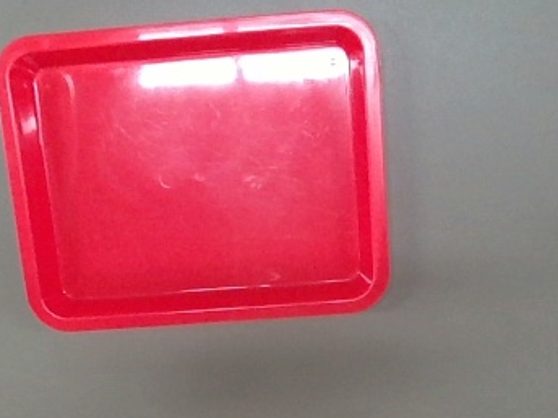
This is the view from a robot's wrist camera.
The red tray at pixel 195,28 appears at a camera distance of 54 centimetres.
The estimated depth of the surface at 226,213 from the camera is 58 centimetres.
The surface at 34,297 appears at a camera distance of 57 centimetres.
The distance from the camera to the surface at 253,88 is 57 centimetres.
